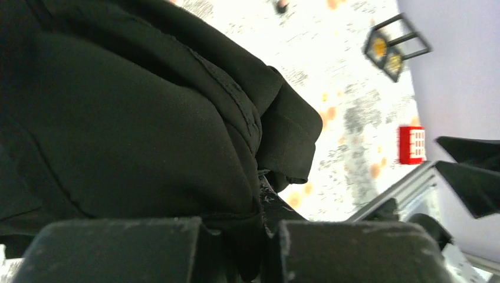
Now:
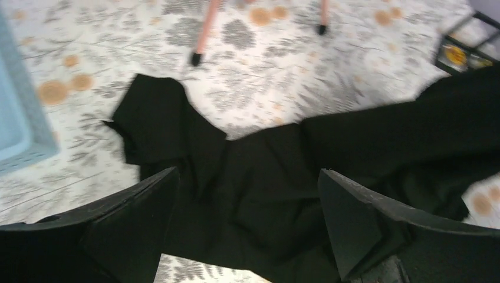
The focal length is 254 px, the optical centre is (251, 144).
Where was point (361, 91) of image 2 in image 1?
[307, 76]
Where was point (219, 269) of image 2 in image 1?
hidden
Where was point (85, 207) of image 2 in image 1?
on the gripper
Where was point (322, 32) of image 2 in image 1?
[281, 11]
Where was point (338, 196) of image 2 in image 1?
on the gripper
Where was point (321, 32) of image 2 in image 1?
[280, 11]
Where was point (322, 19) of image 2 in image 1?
[284, 0]
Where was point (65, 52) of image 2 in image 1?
out of view
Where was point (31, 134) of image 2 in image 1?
out of view
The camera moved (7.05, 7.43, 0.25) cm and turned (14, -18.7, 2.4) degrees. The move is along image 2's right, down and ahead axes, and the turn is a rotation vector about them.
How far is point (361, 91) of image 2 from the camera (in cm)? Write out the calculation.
Match in image 1: (307, 76)
Lens distortion: small
Corrected for the turn = (307, 76) rotated by (-14, 18.7, -2.4) degrees = (398, 131)
Shift in y = 131 - 91 = 40 px
Pixels from centre = 131 - 144 = -13 px
Depth = (focal length * move down - pixels from centre * move ahead) / shift = (254 * 7.43 - (-13) * 0.25) / 40 = (1887.22 - (-3.25)) / 40 = 1890.47 / 40 = 47.3 cm
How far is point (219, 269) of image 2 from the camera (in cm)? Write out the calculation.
Match in image 1: hidden, so can't triangulate
Estimated depth: about 35.0 cm
